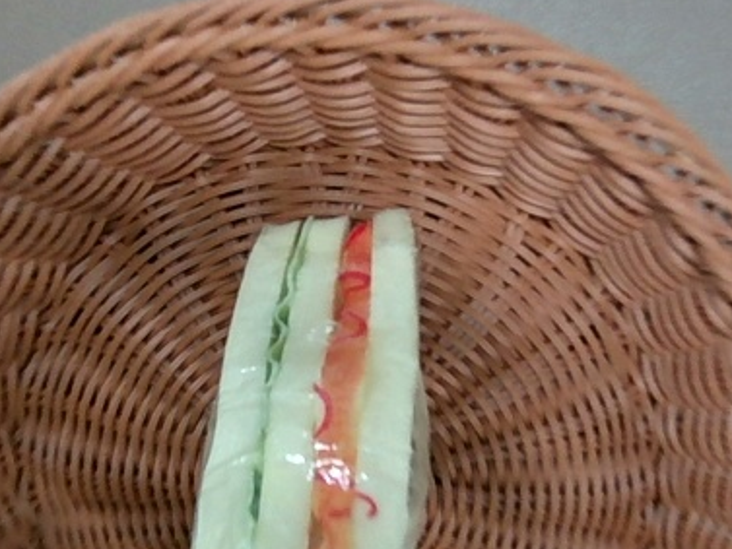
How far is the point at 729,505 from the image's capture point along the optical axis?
0.22 metres

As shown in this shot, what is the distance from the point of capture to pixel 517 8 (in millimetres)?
240

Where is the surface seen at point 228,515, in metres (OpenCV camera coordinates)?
(-0.031, 0.055, 0.167)

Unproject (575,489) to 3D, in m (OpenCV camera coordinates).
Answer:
(0.071, 0.073, 0.247)

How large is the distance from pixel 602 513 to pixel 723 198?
117 mm

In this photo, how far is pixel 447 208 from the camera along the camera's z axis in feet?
0.78

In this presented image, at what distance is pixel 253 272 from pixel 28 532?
0.14m

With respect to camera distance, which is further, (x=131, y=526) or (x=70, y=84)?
(x=131, y=526)

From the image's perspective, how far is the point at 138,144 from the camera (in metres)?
0.22

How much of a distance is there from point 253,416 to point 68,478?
0.11m

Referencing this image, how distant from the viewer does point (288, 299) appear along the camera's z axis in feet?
0.66

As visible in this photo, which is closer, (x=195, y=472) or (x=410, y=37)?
(x=410, y=37)

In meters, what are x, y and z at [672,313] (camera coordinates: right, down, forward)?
(0.089, 0.012, 0.218)

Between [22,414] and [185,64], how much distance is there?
0.14 m

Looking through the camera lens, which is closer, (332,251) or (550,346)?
(332,251)

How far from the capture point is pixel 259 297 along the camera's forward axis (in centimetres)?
20.5

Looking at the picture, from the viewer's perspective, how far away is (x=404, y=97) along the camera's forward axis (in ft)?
0.68

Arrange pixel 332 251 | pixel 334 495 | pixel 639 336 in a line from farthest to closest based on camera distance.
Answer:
pixel 639 336 → pixel 332 251 → pixel 334 495

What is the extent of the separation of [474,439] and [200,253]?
0.355 ft

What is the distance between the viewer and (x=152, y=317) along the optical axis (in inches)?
9.71

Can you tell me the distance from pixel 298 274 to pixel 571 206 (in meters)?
0.08

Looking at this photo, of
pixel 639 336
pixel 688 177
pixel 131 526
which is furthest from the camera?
pixel 131 526

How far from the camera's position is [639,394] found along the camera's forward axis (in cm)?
24.3
